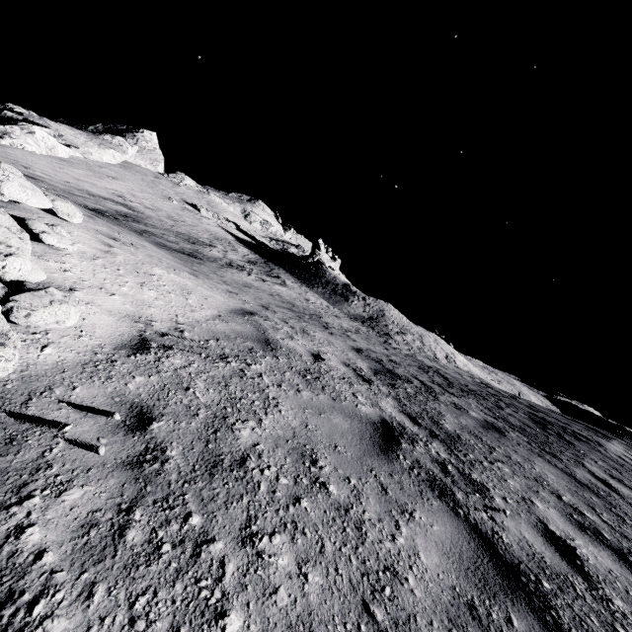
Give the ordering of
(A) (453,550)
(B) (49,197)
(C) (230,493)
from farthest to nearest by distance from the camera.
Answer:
(B) (49,197), (A) (453,550), (C) (230,493)

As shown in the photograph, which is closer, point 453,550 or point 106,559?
point 106,559

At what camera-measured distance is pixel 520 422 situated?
877 centimetres

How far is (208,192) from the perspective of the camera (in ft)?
164

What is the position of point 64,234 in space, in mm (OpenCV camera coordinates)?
(-3246, -1052, 4082)

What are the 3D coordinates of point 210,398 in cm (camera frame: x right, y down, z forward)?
(-102, 80, 306)

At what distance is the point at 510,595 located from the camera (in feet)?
7.33

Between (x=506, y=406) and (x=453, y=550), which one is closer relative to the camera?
(x=453, y=550)

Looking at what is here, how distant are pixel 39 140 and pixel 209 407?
100ft

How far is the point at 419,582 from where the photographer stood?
2.03 m

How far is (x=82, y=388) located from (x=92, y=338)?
2.80 ft

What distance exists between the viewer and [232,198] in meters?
54.2

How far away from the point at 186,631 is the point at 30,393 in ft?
6.06

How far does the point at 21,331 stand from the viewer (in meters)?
2.63

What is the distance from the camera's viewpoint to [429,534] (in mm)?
2494

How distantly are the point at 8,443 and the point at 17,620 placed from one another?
98 centimetres

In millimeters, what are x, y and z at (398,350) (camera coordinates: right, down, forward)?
(4407, 1821, 16891)

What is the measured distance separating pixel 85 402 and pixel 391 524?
2.47 metres

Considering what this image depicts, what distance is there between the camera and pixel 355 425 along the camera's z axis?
3.82m

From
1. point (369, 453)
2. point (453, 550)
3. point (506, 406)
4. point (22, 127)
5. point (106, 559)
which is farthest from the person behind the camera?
point (22, 127)

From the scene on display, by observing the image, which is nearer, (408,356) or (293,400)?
(293,400)

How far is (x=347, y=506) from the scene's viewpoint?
7.94 ft

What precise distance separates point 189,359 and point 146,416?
1.23 m
